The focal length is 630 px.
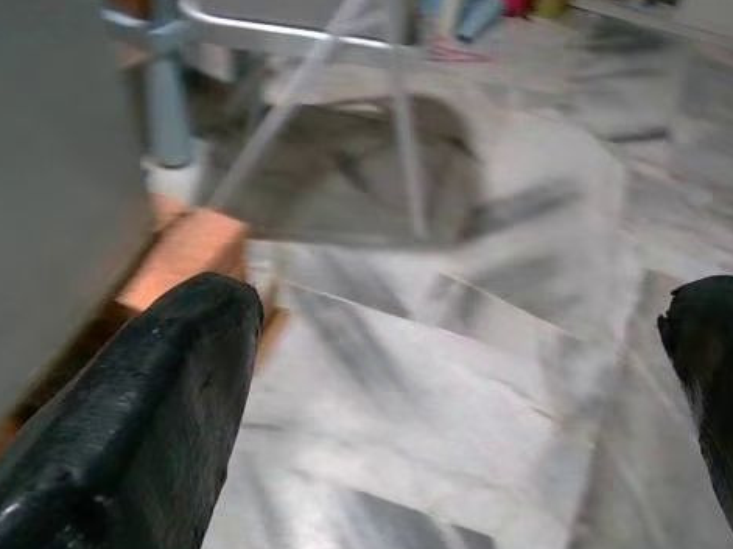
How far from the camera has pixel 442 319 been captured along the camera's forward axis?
1.037m

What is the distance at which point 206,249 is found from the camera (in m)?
0.858

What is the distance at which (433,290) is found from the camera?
3.543 ft

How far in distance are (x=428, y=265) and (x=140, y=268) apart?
1.621 feet

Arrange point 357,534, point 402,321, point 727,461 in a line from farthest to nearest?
point 402,321 > point 357,534 > point 727,461

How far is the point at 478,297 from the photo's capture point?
1.076 m

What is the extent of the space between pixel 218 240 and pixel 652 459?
0.688 meters

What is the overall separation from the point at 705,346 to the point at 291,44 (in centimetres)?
91.1

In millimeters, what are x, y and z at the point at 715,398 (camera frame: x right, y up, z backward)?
(48, -17, -84)

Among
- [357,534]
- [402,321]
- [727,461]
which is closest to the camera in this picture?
[727,461]

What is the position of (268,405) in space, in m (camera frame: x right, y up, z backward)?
(-0.138, -0.185, -0.916)

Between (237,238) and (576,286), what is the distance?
602 millimetres

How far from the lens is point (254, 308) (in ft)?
0.334

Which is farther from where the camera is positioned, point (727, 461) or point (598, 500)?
point (598, 500)

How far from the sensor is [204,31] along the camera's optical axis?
3.004ft

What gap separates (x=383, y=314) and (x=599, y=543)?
45.6 cm

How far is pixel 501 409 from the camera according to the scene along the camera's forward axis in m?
0.929

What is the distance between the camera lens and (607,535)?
817 mm

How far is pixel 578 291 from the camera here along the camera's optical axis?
1104 mm

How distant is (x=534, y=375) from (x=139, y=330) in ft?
3.123

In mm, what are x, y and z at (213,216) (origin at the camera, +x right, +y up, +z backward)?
(-211, 81, -900)

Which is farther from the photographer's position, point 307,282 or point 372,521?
point 307,282

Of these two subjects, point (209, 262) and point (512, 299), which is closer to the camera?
point (209, 262)
